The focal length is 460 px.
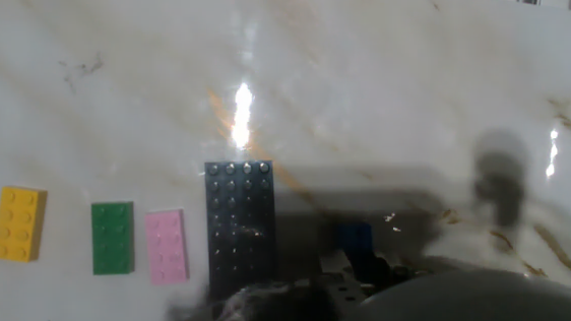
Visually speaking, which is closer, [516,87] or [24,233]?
[24,233]

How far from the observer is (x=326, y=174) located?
222mm

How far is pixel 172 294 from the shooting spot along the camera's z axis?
21.6 centimetres

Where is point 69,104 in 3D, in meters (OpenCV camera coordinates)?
(-0.100, -0.026, 0.212)

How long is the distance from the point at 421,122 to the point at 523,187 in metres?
0.06

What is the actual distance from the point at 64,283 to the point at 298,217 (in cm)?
11.3

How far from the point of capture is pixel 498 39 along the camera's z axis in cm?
22.7

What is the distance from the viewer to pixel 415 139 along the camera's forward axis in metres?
0.23

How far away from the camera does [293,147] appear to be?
0.22m

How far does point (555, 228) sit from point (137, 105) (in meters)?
0.21

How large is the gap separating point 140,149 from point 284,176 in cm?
6.9

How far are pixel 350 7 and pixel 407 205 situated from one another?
0.10 meters

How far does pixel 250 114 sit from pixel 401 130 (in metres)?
0.07

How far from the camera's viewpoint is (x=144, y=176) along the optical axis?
0.21m

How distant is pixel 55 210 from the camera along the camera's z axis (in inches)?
8.34

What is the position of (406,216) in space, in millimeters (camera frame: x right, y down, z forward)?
(59, 27, 225)

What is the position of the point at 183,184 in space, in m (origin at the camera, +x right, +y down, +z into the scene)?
(-0.048, 0.011, 0.216)

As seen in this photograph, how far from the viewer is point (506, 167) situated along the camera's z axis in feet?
0.75

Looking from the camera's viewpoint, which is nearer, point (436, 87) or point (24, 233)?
point (24, 233)

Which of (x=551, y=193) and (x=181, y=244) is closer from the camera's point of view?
(x=181, y=244)

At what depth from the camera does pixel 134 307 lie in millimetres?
215
